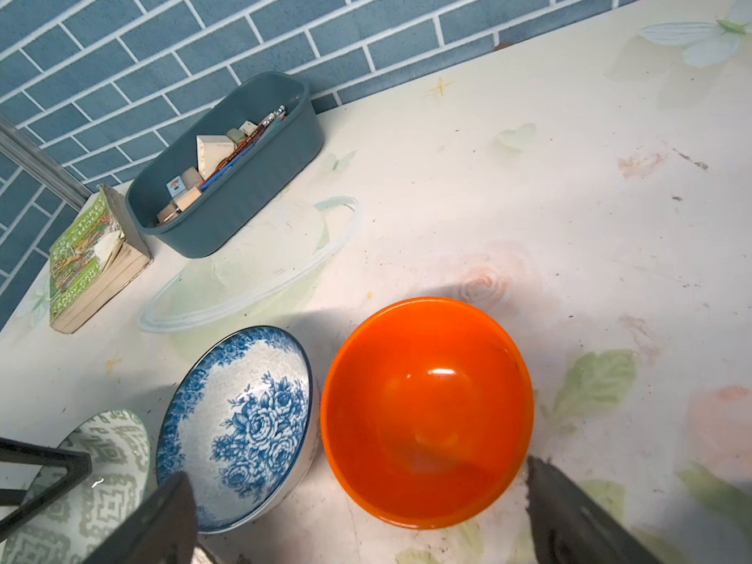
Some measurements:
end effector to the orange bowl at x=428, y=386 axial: 12.4 centimeters
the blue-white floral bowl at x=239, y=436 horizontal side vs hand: Left
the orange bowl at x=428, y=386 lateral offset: 4.7 centimeters to the right
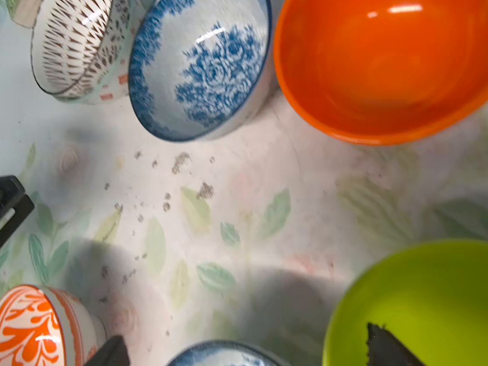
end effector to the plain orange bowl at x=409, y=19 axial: 13.2 centimeters
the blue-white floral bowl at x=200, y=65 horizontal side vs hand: Left
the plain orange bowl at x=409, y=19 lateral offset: 9.7 centimeters to the right
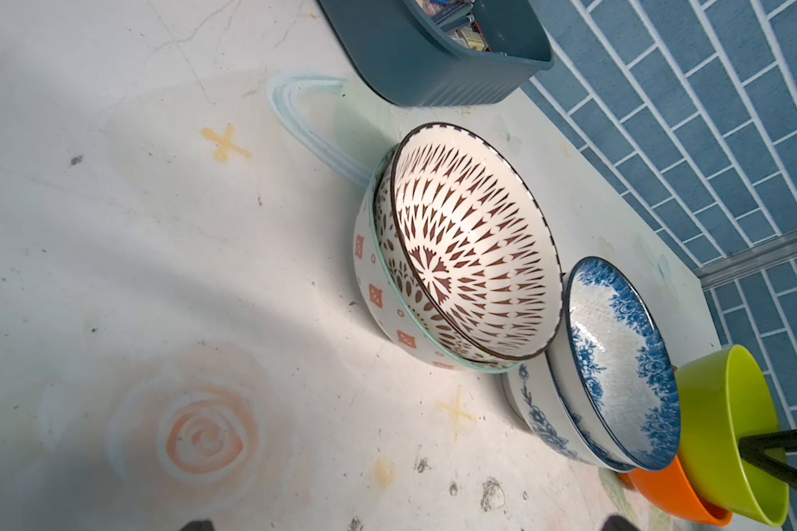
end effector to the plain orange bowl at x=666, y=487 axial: 12.5 centimeters
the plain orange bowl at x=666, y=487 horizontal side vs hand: Right
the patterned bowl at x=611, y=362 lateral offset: 14.9 centimeters to the right
